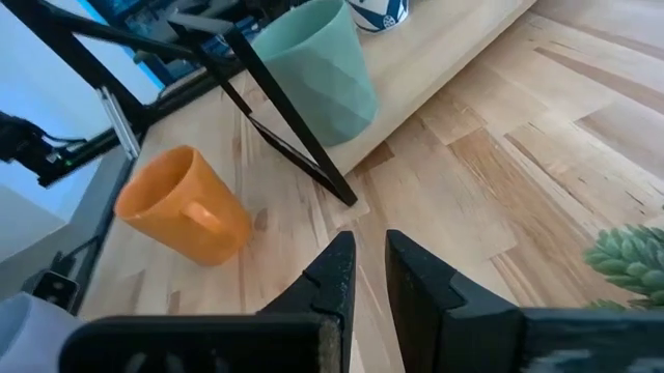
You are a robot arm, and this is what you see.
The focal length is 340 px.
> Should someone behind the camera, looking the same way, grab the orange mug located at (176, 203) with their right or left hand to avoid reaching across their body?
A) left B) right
A
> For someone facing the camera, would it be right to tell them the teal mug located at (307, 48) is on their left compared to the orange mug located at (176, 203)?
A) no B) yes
B
